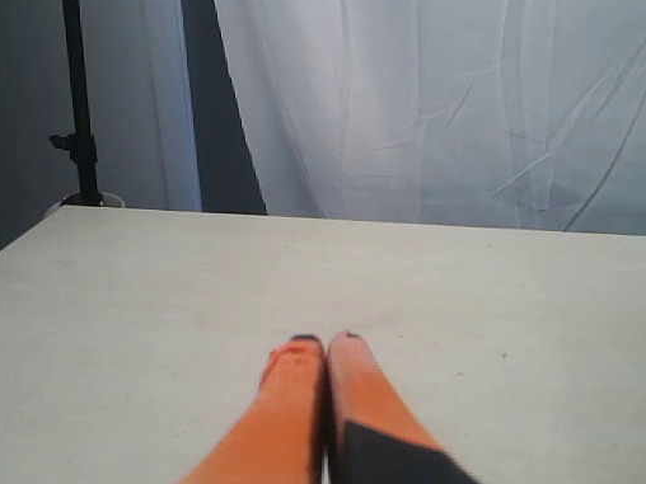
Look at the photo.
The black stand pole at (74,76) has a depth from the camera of 76 cm.
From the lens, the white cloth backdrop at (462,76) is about 78 cm away.
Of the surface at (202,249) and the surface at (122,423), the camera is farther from the surface at (202,249).
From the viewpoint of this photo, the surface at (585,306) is 56 cm away.
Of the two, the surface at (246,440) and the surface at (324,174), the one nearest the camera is the surface at (246,440).
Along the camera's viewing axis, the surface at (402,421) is 9 cm out.
